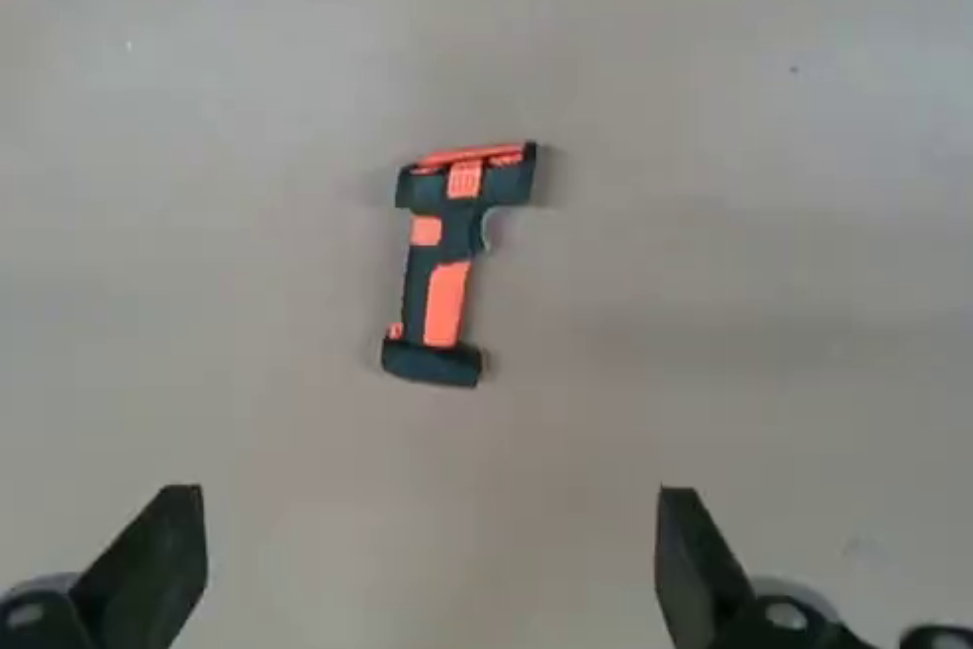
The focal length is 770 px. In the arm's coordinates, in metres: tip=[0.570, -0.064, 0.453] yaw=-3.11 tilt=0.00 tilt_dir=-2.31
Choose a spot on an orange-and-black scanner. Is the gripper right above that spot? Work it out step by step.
Orange-and-black scanner: pixel (447, 190)
Going straight down, the gripper lands at: (474, 245)
Offset right in the image ≈ -0.020 m
Offset up in the image ≈ 0.042 m
Image right, in the arm's axes = (cos(yaw), sin(yaw)) = (cos(-3.11), sin(-3.11)) = (-1.000, -0.032)
Image up, in the arm's axes = (-sin(yaw), cos(yaw)) = (0.032, -1.000)
Move = offset right * image right + offset up * image up = -0.020 * (-1.000, -0.032) + 0.042 * (0.032, -1.000) = (0.021, -0.041) m
New position = tip + move = (0.570, -0.064) + (0.021, -0.041) = (0.591, -0.105) m
Length of the move = sqrt(0.021^2 + (-0.041)^2) = 0.046 m
Lined up (within 0.02 m)? 0.046 >= 0.02, so no
